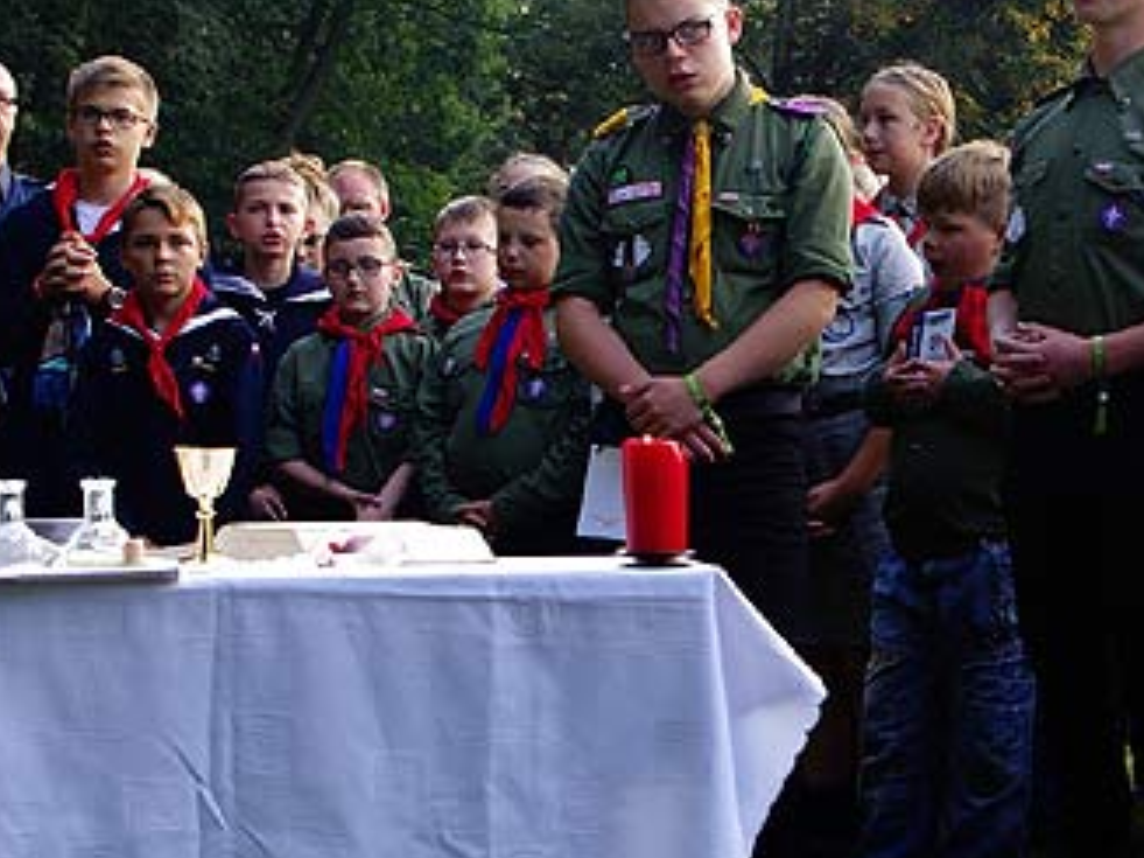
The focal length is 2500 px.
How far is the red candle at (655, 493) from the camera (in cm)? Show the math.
Edges: (654, 437), (654, 564)
Physical span ≈ 17.7 cm
Span in the image = 564 − 437 = 127 px
Distance from the camera = focal length × physical span / span in the image = 2500 × 17.7 / 127 = 348.4 cm
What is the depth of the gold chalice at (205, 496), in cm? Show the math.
Edges: (207, 447), (203, 564)
Physical span ≈ 17.7 cm
Span in the image = √((207 − 203)² + (564 − 447)²) = 117 px
Distance from the camera = focal length × physical span / span in the image = 2500 × 17.7 / 117 = 378.2 cm
